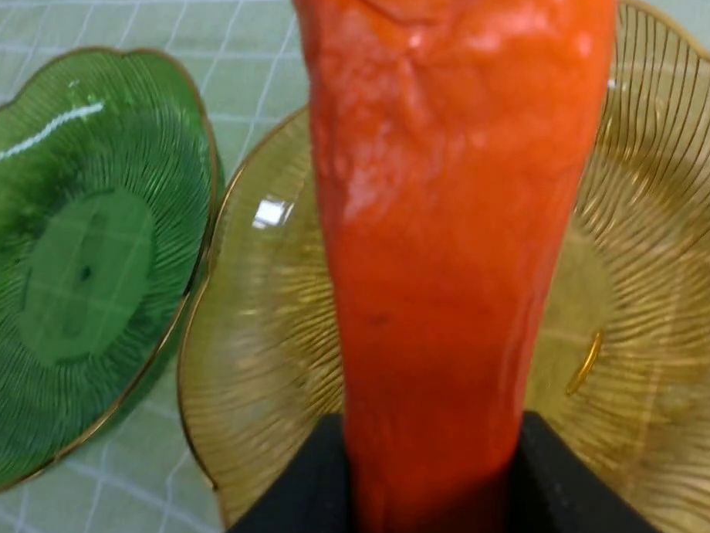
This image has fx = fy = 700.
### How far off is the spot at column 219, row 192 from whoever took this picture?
Depth: 0.347 m.

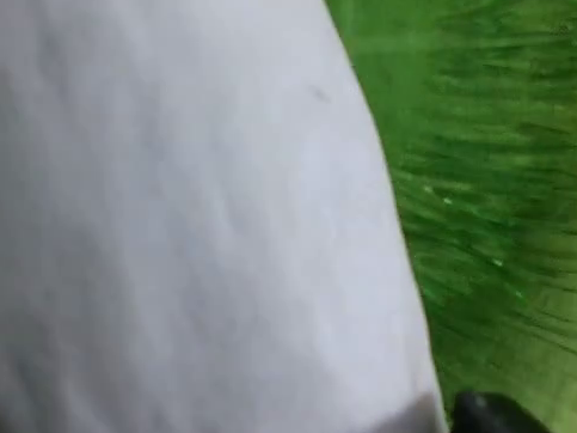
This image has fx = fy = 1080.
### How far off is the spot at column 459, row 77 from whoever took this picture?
Depth: 0.198 m.

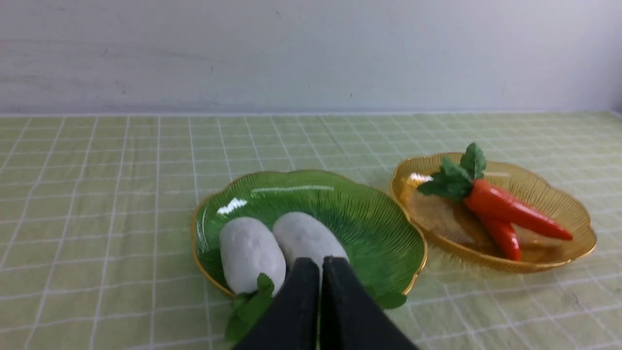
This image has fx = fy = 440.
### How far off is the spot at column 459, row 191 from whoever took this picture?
Depth: 0.525 m.

